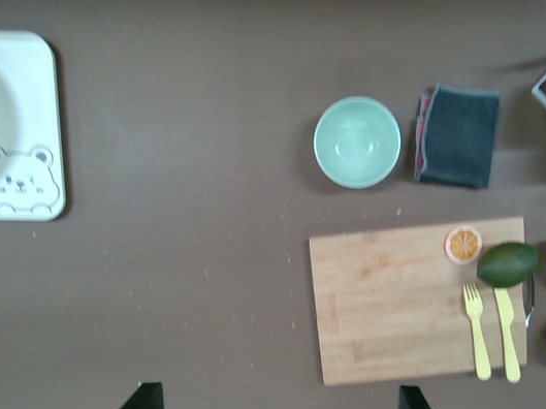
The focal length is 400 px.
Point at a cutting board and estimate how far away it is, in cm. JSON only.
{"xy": [387, 286], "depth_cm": 61.6}
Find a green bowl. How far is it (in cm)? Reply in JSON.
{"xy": [357, 133], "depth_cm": 58.3}
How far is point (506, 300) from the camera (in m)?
0.617
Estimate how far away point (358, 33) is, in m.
0.579
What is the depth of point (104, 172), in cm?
60.4
